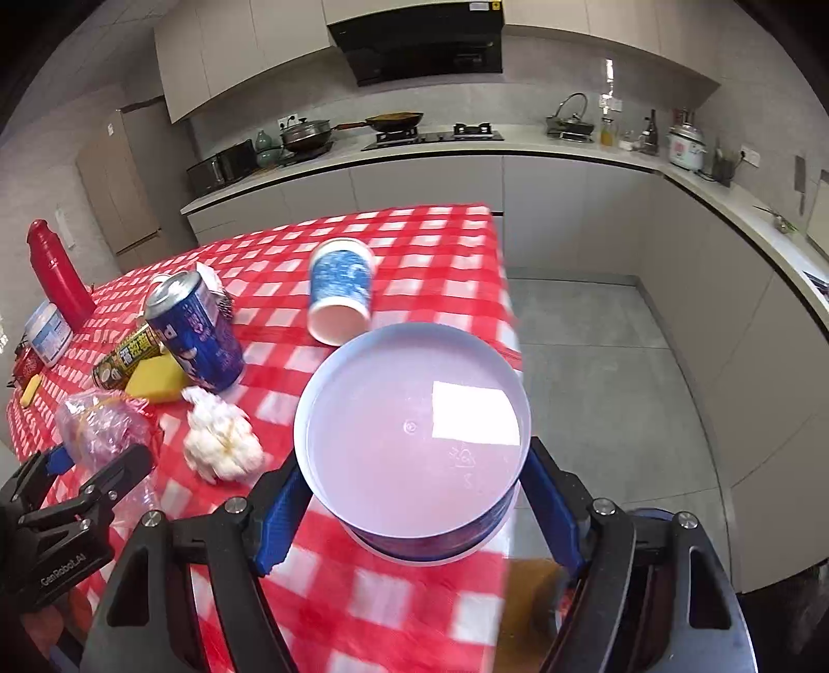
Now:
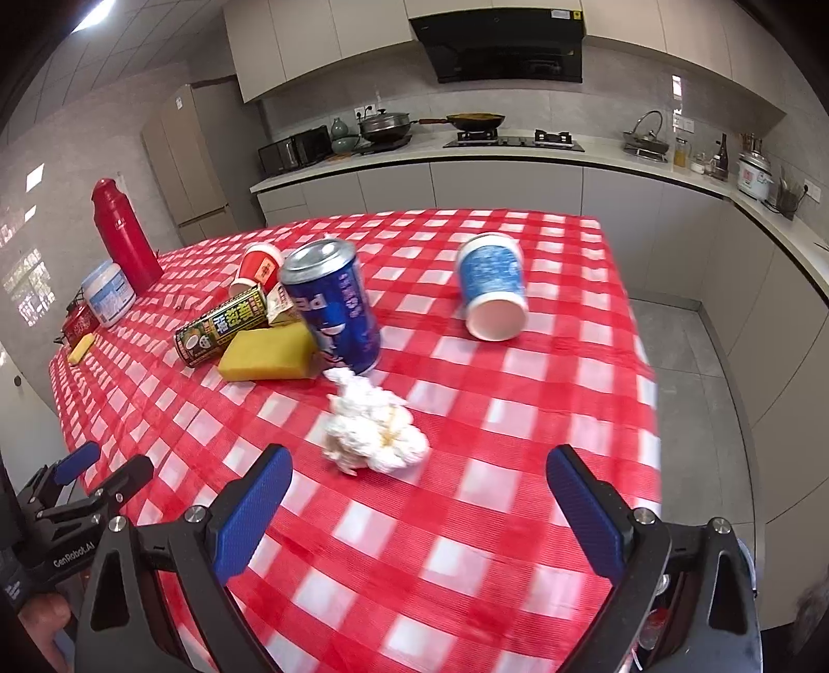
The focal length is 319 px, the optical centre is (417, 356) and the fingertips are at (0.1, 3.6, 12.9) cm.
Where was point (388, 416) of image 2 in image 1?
[226, 427]
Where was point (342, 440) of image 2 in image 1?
[192, 451]
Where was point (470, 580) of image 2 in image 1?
[301, 579]
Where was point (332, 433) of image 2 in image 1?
[186, 446]
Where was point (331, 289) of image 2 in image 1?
[179, 318]
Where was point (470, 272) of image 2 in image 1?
[313, 280]
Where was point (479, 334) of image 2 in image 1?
[325, 340]
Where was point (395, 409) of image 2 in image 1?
[233, 420]
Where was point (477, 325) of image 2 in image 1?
[320, 332]
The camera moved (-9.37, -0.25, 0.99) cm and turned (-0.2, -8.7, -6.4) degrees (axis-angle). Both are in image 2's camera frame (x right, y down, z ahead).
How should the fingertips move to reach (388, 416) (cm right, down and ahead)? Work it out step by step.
Match in image 1: (226, 427)
Lens distortion: too large to triangulate
Depth ≈ 20.9 cm
Right of the camera = (x - centre x) * depth / focal length = (388 - 417) * 20.9 / 319 = -1.9 cm
Down from the camera = (y - centre y) * depth / focal length = (416 - 356) * 20.9 / 319 = 3.9 cm
From the fingertips = (right, down, depth) - fingertips = (-1.9, 3.9, 20.9) - (0.1, 3.6, 12.9) = (-2.0, 0.3, 8.0) cm
If I closed now, would that point be between the fingertips? no
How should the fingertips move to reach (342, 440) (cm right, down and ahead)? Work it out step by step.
Match in image 1: (192, 451)
Lens distortion: too large to triangulate
Depth ≈ 19.7 cm
Right of the camera ≈ -4.9 cm
Down from the camera ≈ 5.4 cm
From the fingertips = (right, down, depth) - fingertips = (-4.9, 5.4, 19.7) - (0.1, 3.6, 12.9) = (-5.0, 1.8, 6.8) cm
If I closed now, would that point be between the fingertips? no
